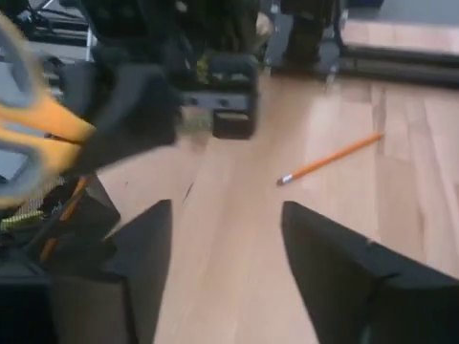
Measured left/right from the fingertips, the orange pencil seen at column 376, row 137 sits 24.9 cm to the right.
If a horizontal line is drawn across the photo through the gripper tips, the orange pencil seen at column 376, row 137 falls above it.
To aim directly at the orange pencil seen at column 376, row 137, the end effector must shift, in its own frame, down.
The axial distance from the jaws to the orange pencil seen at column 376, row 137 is 34.4 cm.
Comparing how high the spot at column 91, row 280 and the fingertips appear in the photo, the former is lower.
